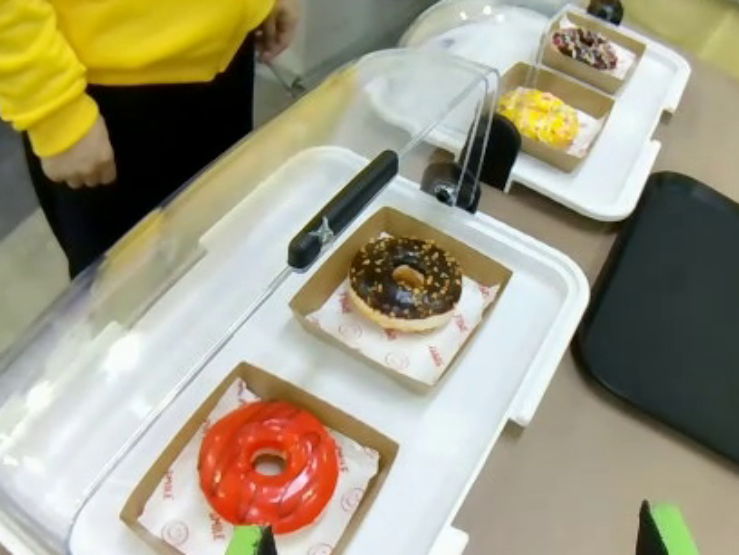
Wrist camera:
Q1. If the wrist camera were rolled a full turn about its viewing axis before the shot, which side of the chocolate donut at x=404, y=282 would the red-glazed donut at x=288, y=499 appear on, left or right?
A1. Left

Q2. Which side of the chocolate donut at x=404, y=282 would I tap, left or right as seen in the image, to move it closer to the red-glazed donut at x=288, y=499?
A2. Right

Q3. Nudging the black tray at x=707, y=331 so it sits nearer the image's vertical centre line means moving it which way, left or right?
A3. Left

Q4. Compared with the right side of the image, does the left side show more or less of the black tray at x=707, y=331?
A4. Less

